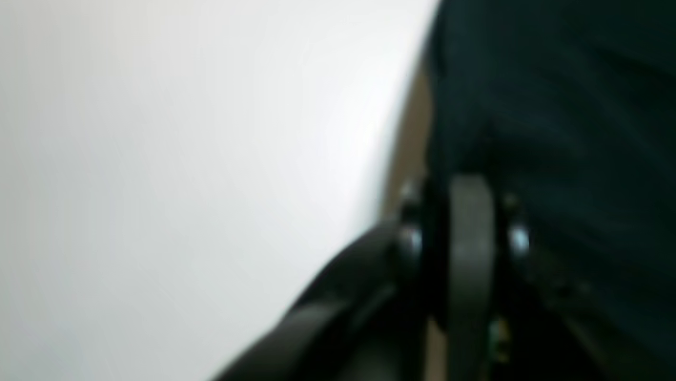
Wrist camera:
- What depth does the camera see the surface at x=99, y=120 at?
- 194 millimeters.
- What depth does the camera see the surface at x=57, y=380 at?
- 168 millimeters.
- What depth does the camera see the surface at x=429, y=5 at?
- 209 millimeters.
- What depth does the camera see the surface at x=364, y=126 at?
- 193 millimeters.
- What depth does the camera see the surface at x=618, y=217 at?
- 173 millimeters.
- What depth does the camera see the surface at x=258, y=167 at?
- 189 millimeters.
